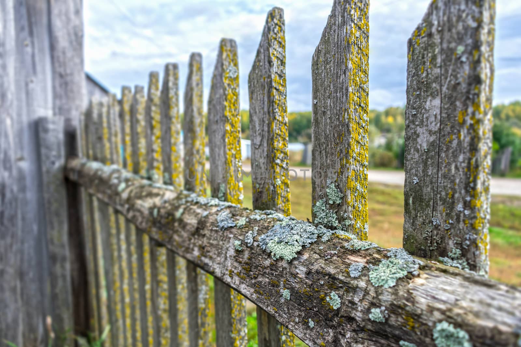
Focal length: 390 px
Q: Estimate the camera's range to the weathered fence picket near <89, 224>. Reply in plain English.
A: The photo places the weathered fence picket near <89, 224> at a depth of 159 cm.
